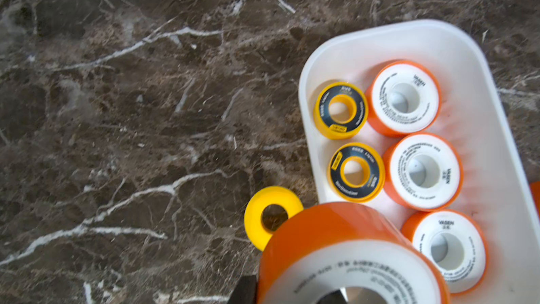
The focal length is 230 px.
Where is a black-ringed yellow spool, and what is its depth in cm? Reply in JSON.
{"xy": [336, 127], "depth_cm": 23.3}
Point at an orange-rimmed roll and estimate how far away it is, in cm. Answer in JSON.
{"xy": [336, 247], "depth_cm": 7.3}
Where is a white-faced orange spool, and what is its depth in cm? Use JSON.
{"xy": [404, 97], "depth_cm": 24.0}
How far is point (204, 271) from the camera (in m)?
0.23
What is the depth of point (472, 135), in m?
0.21
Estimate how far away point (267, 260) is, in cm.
8.5
